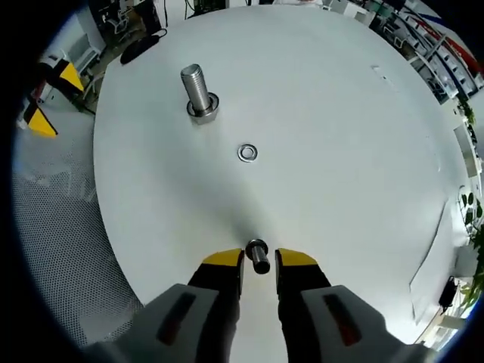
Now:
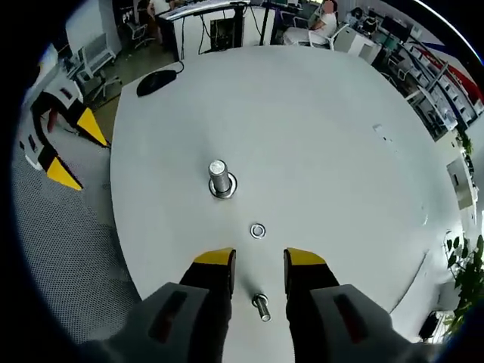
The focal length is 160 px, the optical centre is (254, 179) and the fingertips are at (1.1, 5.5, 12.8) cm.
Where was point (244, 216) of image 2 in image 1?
[231, 139]
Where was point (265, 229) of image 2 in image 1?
[257, 151]
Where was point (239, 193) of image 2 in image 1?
[223, 115]
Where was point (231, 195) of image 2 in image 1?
[213, 114]
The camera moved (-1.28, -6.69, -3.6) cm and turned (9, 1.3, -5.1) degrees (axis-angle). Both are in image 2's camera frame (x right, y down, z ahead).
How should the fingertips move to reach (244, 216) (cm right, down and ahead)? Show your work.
Match in image 1: (231, 139)
Lens distortion: small
With the camera's turn undone = (231, 139) rotated by (-9, -1.3, 5.1) degrees = (230, 163)
Disparity in y = 163 − 216 = -53 px
Pixels from centre = 163 − 179 = -16 px
Depth = (focal length × move down − pixels from centre × move ahead) / disparity = (160 × (-6.69) − (-16) × (-3.6)) / (-53) = (-1070.4 − 57.6) / (-53) = -1128 / (-53) = 21.3 cm
Right of the camera = (x − centre x) × depth / focal length = (244 − 254) × 21.3 / 160 = -1.3 cm
Down from the camera = (y − centre y) × depth / focal length = (216 − 179) × 21.3 / 160 = 4.9 cm
Offset = (right, down, depth) − fingertips = (-1.3, 4.9, 21.3) − (1.1, 5.5, 12.8) = (-2.4, -0.6, 8.5) cm
If I closed now, would that point be between the fingertips? no
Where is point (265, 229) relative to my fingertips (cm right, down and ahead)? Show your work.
Match in image 1: (257, 151)
Lens distortion: small
With the camera's turn undone = (257, 151) rotated by (-9, -1.3, 5.1) degrees = (255, 177)
Disparity in y = 177 − 229 = -52 px
Pixels from centre = 177 − 179 = -2 px
Depth = (focal length × move down − pixels from centre × move ahead) / disparity = (160 × (-6.69) − (-2) × (-3.6)) / (-52) = (-1070.4 − 7.2) / (-52) = -1077.6 / (-52) = 20.7 cm
Right of the camera ≈ 1.5 cm
Down from the camera ≈ 6.7 cm
Offset = (right, down, depth) − fingertips = (1.5, 6.7, 20.7) − (1.1, 5.5, 12.8) = (0.4, 1.2, 7.9) cm
If I closed now, would that point be between the fingertips? no
